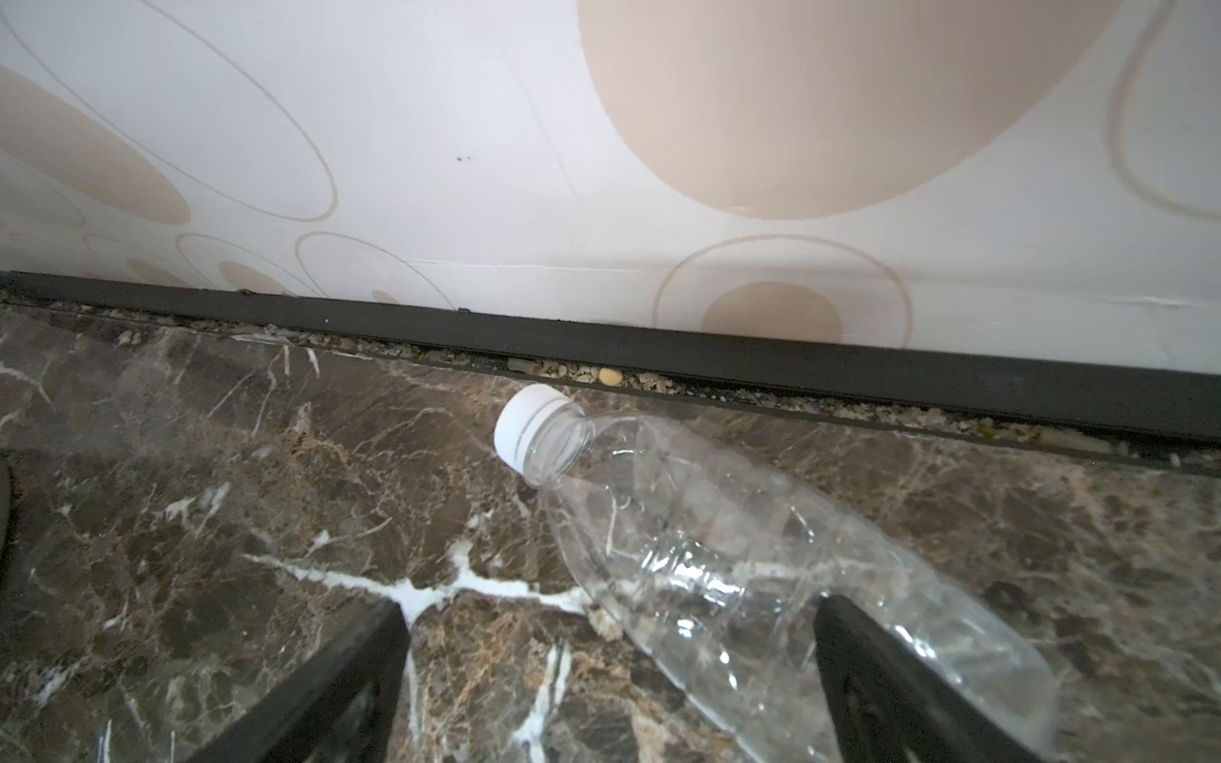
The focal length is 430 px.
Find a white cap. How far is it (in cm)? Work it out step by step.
Position in the image: (531, 406)
Edges: (500, 457), (551, 386)
Apparent size = √((551 − 500)² + (457 − 386)²) = 87 px
Actual size ≈ 3.0 cm
Distance = focal length × actual size ÷ apparent size = 430 × 3.0 ÷ 87 = 14.8 cm
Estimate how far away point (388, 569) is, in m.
0.182
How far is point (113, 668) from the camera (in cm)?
20.5
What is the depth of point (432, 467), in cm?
19.3
